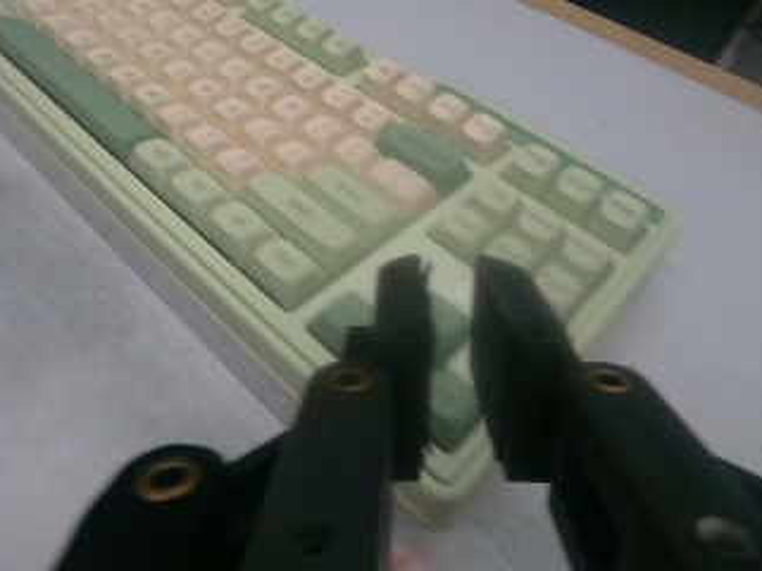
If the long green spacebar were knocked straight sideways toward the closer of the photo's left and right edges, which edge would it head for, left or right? left
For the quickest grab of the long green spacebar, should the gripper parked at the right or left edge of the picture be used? left
